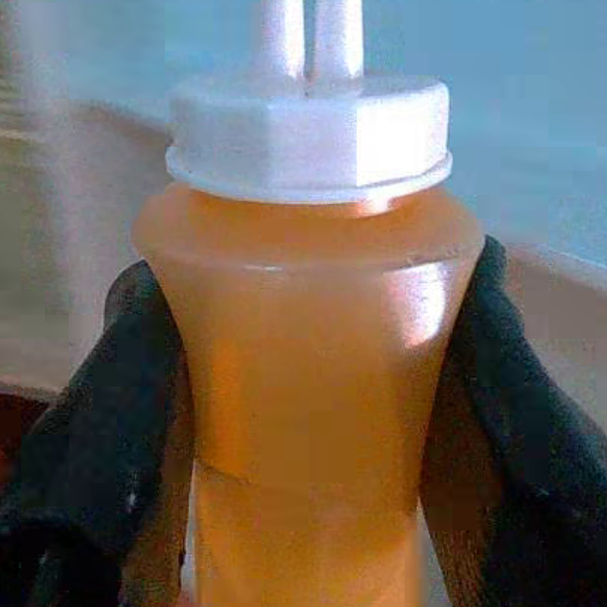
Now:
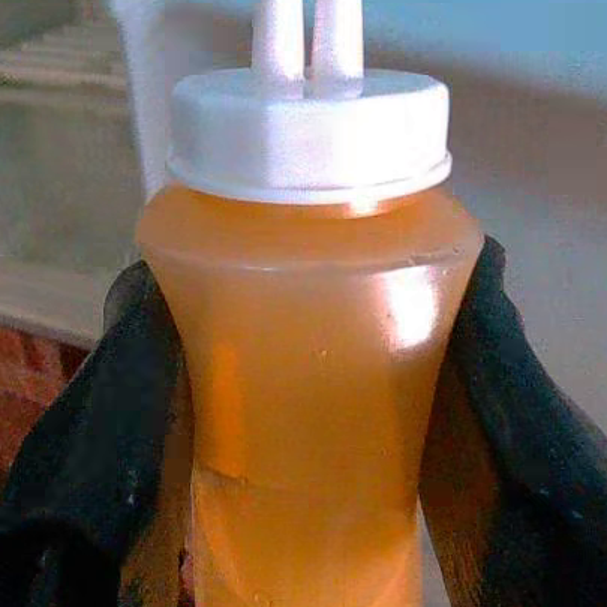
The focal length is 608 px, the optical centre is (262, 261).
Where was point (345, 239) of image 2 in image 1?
moved
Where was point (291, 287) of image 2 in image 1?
moved
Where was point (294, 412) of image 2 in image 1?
moved
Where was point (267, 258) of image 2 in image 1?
moved
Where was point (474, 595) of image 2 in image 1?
on the gripper
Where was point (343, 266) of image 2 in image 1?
moved
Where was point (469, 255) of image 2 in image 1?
on the gripper
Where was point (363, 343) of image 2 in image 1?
moved
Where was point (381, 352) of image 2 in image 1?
moved
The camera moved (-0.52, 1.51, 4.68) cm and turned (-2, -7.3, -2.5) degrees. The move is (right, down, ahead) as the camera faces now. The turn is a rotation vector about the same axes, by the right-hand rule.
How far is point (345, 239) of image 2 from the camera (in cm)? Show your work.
In image 1: it moved, so can't triangulate
Depth ≈ 6.5 cm
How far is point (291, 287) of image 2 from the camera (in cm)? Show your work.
In image 1: it moved, so can't triangulate
Depth ≈ 6.3 cm
